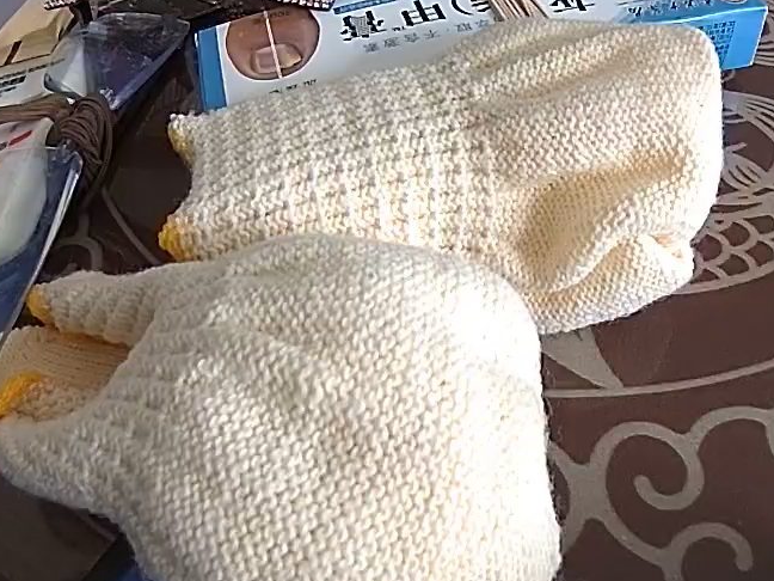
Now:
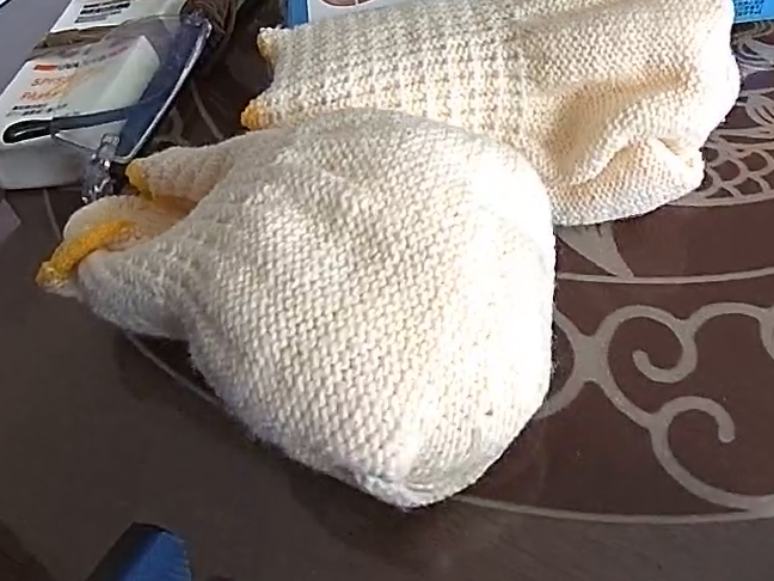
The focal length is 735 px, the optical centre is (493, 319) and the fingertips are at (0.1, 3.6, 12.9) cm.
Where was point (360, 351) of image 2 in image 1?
[351, 575]
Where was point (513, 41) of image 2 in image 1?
[475, 127]
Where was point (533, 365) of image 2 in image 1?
[543, 539]
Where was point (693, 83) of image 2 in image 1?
[688, 169]
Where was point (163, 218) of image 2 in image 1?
[76, 362]
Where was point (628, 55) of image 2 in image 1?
[614, 140]
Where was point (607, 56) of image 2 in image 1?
[590, 143]
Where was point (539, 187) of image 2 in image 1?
[519, 304]
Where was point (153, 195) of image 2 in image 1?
[61, 330]
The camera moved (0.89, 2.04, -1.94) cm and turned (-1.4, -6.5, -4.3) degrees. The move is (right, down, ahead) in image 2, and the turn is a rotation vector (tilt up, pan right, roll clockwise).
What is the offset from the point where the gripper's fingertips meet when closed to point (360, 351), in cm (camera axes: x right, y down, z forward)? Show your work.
Match in image 1: (351, 575)
Lens distortion: large, but it mostly cancels out here
With the camera's turn undone = (351, 575) rotated by (1.4, 6.5, 4.3) degrees = (419, 543)
Parallax in y = 543 - 351 = 192 px
Pixels from centre = 543 - 319 = 224 px
Depth = (focal length × move down - pixels from centre × move ahead) / parallax = (735 × 2.04 - 224 × (-1.94)) / 192 = (1499.4 - (-434.56)) / 192 = 1933.96 / 192 = 10.1 cm
Right of the camera = (x - centre x) × depth / focal length = (360 - 493) × 10.1 / 735 = -1.8 cm
Down from the camera = (y - centre y) × depth / focal length = (351 - 319) × 10.1 / 735 = 0.4 cm
From the fingertips = (right, down, depth) - fingertips = (-1.8, 0.4, 10.1) - (0.1, 3.6, 12.9) = (-1.9, -3.2, -2.8) cm
If I closed now, would that point be between the fingertips? no
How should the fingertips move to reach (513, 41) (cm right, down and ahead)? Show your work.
Match in image 1: (475, 127)
Lens distortion: too large to triangulate
Depth by eye ≈ 13.8 cm
Right of the camera ≈ 0.4 cm
Down from the camera ≈ -5.5 cm
From the fingertips = (right, down, depth) - fingertips = (0.4, -5.5, 13.8) - (0.1, 3.6, 12.9) = (0.3, -9.1, 0.9) cm
If I closed now, would that point be between the fingertips? no
